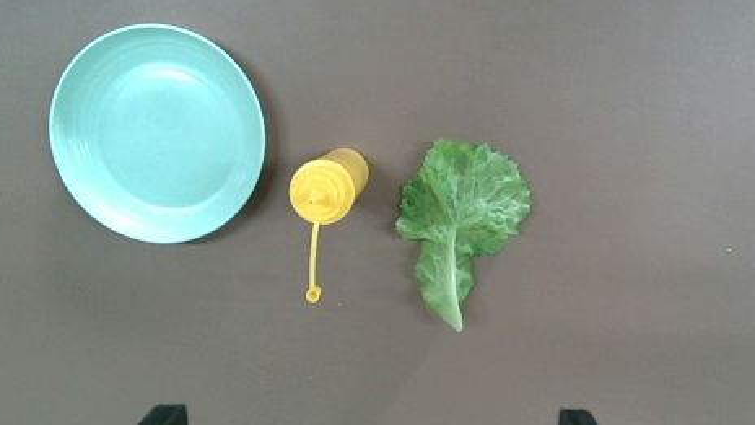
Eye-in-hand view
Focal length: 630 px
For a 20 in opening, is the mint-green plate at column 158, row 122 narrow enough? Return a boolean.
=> True
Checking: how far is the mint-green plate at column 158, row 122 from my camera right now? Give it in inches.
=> 23.3 in
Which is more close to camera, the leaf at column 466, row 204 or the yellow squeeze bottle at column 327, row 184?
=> The yellow squeeze bottle
